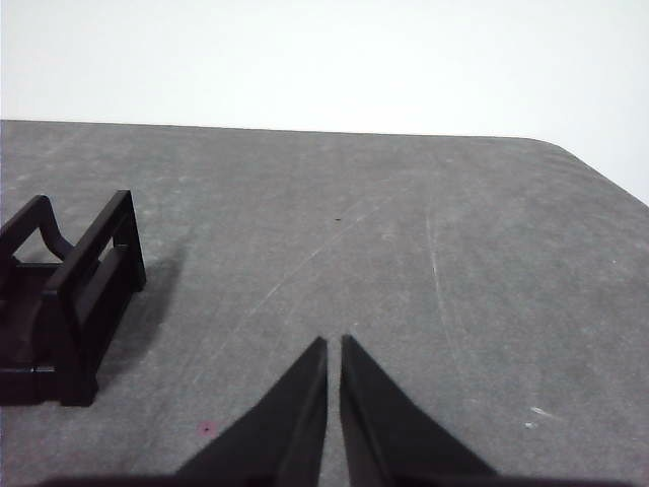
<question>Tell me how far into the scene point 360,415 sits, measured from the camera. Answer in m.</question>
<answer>0.09m</answer>
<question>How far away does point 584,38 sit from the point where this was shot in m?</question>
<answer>0.67m</answer>
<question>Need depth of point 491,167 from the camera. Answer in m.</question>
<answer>0.63m</answer>
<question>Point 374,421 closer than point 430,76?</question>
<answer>yep</answer>
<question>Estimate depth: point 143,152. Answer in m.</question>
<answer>0.59m</answer>
